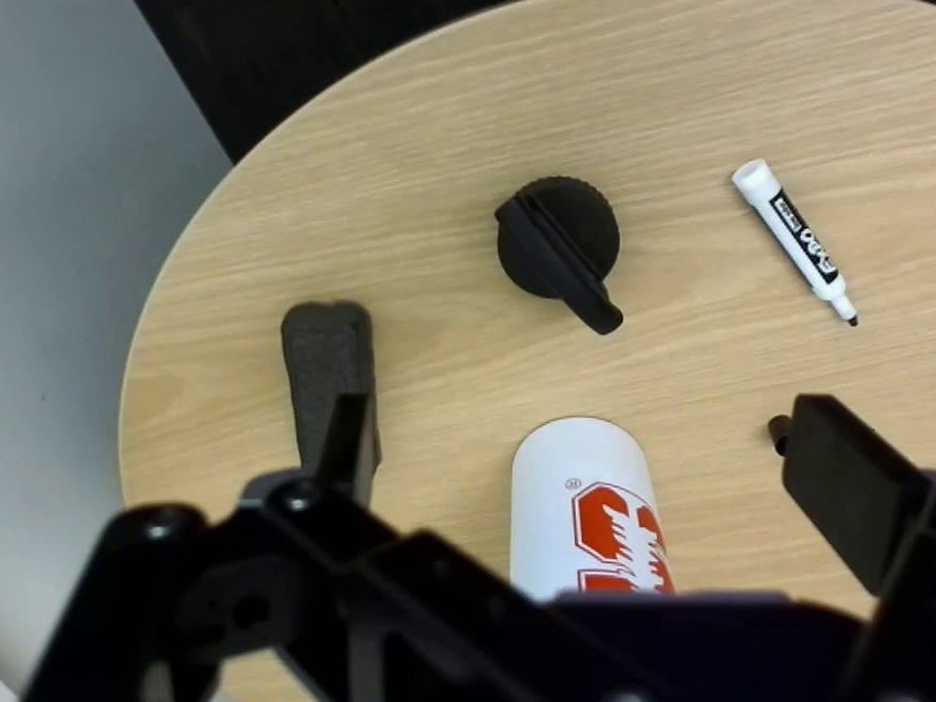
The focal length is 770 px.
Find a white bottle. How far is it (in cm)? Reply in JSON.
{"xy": [586, 537], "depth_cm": 41.6}
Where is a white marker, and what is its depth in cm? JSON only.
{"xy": [755, 179], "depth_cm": 41.1}
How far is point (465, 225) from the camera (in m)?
0.454
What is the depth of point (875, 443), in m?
0.134
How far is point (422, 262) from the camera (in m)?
0.468
